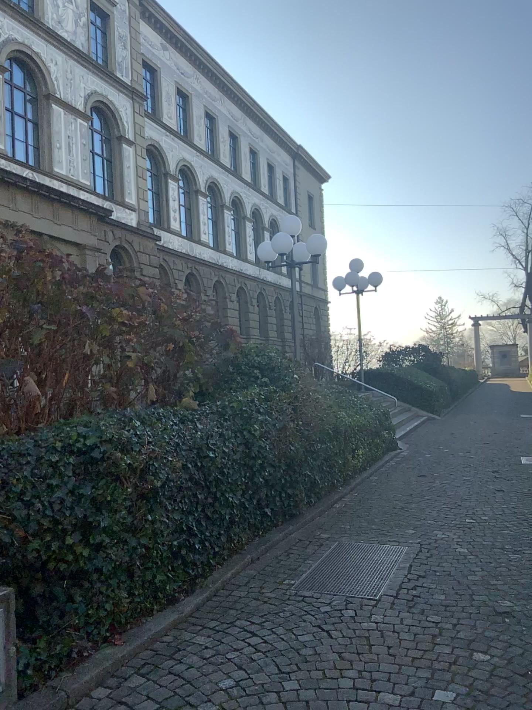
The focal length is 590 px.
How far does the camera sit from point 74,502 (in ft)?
11.5

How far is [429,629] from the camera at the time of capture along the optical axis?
3.66m

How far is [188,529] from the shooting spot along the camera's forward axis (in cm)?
460

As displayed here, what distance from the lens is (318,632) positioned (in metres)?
3.67

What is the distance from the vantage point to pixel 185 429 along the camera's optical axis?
478cm

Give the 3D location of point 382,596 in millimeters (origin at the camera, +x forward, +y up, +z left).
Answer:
(4168, -1753, -828)

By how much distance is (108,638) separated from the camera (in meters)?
3.50

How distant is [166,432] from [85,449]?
0.78 m

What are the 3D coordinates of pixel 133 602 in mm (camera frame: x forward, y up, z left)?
(3723, -1601, 830)

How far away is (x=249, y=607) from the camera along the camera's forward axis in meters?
4.05

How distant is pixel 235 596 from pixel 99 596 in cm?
110

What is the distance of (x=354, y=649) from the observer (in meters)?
3.44

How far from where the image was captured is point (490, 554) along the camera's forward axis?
16.1ft

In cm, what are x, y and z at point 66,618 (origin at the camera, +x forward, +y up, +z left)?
(336, -154, 113)
